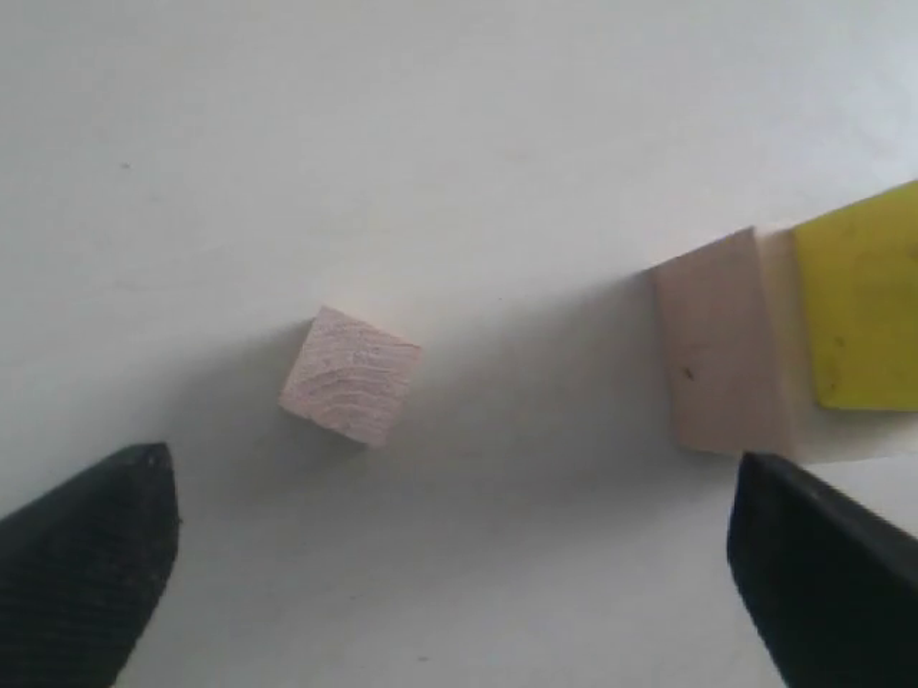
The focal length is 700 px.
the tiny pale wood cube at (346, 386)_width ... 3.8cm
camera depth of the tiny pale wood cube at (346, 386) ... 23.7cm
